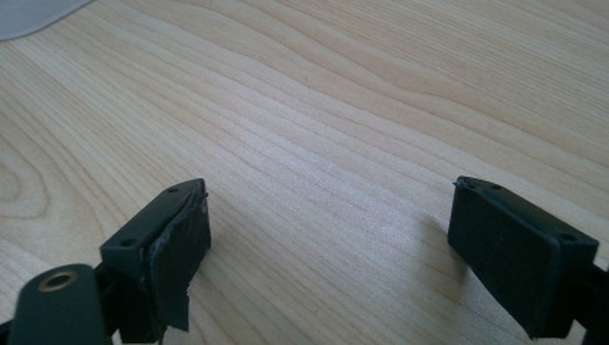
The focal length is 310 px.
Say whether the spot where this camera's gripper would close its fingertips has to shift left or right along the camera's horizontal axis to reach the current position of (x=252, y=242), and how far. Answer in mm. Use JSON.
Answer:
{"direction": "left", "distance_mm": 26}

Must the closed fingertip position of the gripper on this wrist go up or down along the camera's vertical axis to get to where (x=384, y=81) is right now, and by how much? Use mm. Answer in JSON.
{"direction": "up", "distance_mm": 49}

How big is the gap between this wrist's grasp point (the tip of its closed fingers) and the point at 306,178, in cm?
1.0

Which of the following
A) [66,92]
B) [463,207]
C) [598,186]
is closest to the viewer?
[463,207]

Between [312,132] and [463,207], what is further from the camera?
[312,132]

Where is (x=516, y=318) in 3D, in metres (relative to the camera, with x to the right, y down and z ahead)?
(0.047, 0.032, 0.068)

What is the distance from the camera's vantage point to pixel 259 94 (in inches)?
5.28

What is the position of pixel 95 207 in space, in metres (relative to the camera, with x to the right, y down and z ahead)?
(-0.073, 0.012, 0.109)

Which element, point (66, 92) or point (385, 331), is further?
point (66, 92)

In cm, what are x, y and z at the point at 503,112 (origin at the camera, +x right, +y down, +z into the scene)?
(8.4, -2.5, 12.9)

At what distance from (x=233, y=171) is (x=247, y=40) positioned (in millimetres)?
72

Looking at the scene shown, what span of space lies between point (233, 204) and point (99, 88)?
8.5cm

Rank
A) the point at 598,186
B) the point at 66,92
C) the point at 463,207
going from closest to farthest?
the point at 463,207 < the point at 598,186 < the point at 66,92

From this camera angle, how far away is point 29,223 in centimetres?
10.6

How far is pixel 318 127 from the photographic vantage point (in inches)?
4.95

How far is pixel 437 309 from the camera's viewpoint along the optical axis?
9.4 centimetres

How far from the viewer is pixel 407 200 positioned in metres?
0.111

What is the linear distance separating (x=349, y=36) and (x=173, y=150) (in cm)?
9.8

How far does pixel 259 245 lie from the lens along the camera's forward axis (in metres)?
0.103

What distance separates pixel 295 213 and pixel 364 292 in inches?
1.33

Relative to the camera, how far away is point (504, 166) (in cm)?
11.7

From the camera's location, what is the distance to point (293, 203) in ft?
0.361

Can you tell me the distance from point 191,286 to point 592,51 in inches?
7.95

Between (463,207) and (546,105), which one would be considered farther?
(546,105)

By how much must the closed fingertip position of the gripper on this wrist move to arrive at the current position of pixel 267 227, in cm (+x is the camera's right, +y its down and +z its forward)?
(-2.1, 1.0, -0.7)

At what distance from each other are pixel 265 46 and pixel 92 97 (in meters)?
0.079

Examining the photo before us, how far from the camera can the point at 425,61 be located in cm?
14.4
